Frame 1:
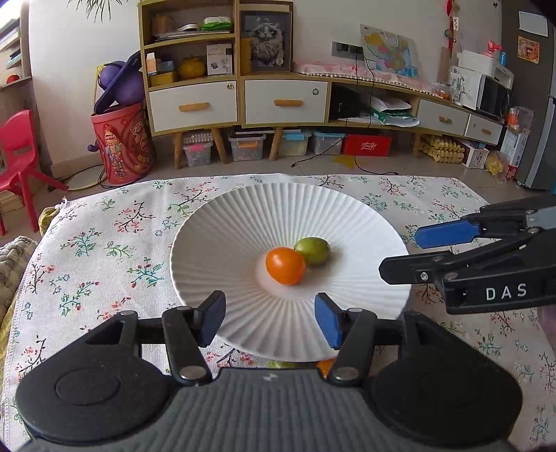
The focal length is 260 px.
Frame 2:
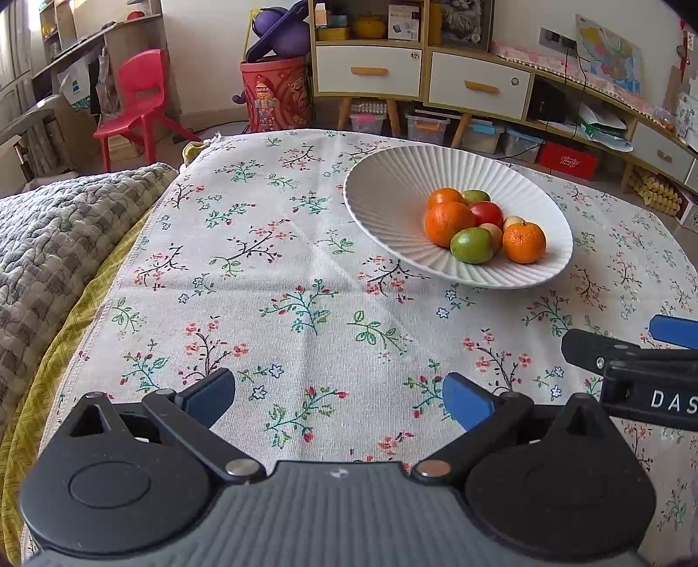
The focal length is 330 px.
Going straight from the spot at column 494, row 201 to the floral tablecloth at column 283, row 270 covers 21.9 cm.
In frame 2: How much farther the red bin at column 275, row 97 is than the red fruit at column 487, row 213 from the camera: 75.4 cm.
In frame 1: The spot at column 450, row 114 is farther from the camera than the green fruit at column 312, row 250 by 88.5 cm.
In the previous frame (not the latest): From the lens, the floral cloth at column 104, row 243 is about 26.1 cm away.
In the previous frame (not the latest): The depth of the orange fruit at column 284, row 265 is 21.8 cm.
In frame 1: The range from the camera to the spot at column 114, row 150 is 92.8 cm.
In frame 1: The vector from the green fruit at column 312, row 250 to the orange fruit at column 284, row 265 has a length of 3.2 cm.
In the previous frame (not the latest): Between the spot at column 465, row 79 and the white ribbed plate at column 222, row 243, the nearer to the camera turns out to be the white ribbed plate at column 222, row 243.
